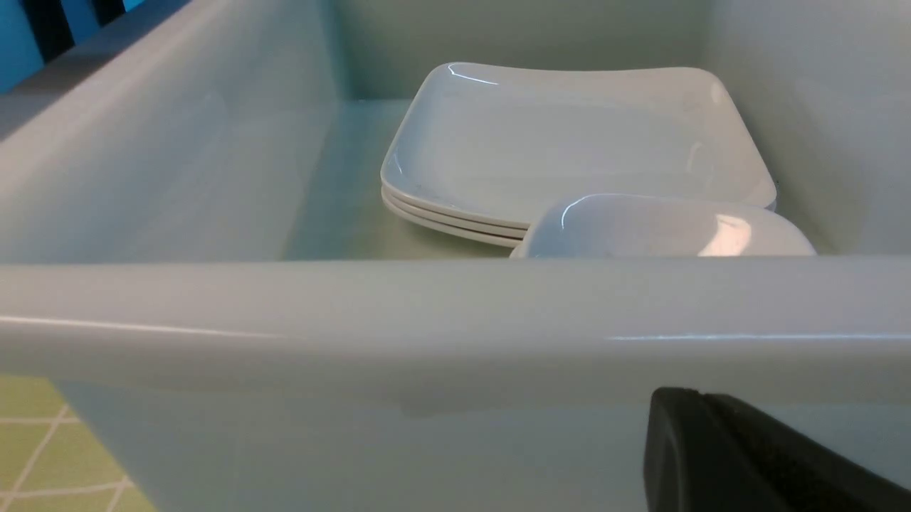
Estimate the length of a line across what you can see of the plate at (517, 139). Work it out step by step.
Physical size ≈ 23.7 cm
Opposite edges: (391, 143), (757, 151)
Size in the image = √((757 − 391)² + (151 − 143)²) = 366 px
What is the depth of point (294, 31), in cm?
45.1
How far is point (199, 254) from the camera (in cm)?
28.5
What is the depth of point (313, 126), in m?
0.478
